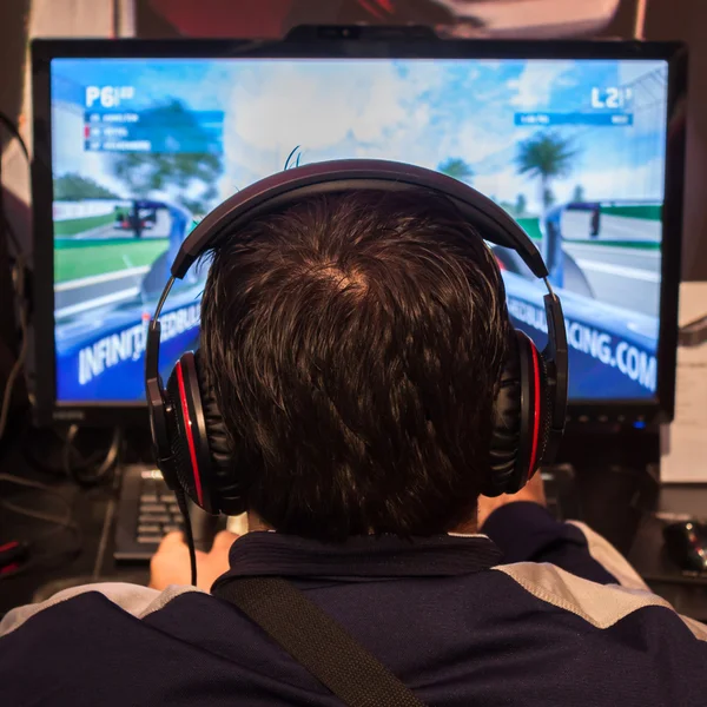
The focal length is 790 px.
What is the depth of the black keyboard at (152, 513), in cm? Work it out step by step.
Endpoints: (146, 465), (146, 561)
Real span ~ 11.9 cm
Apparent span = 561 - 465 = 96 px
Depth = focal length * real span / apparent span = 790 * 11.9 / 96 = 97.9 cm
